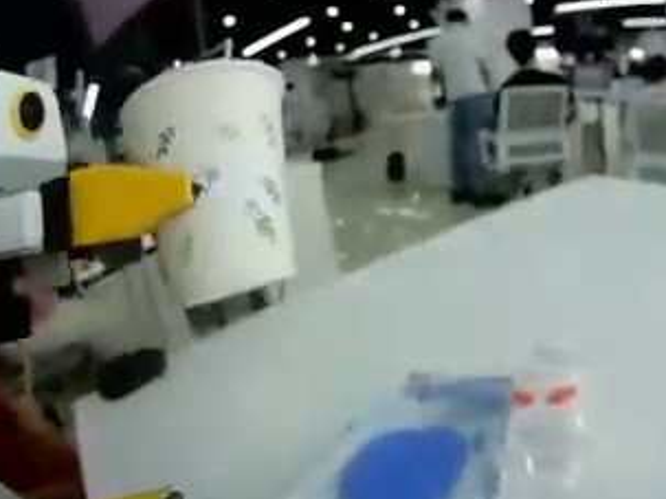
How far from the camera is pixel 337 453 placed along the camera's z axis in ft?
1.043

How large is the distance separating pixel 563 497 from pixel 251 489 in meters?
0.228

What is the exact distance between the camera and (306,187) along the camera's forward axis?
7.067ft

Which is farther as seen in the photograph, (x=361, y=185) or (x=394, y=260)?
(x=361, y=185)

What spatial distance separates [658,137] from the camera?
6.467 ft

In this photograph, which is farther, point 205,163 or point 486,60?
point 486,60

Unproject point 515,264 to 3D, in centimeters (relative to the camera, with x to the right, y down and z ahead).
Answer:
(24.9, 1.9, 60.5)

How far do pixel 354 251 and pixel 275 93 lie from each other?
3130mm

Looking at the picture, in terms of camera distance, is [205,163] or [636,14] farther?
[636,14]

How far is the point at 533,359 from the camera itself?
0.391m

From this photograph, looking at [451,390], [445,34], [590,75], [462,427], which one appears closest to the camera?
[462,427]

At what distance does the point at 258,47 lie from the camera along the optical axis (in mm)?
5171

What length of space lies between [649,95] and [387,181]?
128.24 inches

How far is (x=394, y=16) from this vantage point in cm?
483.8

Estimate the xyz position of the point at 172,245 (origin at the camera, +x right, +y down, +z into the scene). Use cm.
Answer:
(-5.9, -0.3, 16.5)

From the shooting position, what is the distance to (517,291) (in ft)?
1.739

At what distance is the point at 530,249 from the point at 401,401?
15.22 inches

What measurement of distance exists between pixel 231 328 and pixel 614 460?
49.0 centimetres

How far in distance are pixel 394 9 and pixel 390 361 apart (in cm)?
522.8

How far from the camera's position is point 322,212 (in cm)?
223.4

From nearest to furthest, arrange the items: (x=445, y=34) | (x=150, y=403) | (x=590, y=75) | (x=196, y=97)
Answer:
(x=196, y=97), (x=150, y=403), (x=590, y=75), (x=445, y=34)

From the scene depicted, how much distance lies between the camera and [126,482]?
0.353 meters

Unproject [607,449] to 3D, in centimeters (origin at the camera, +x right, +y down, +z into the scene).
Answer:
(18.8, 14.1, 26.4)
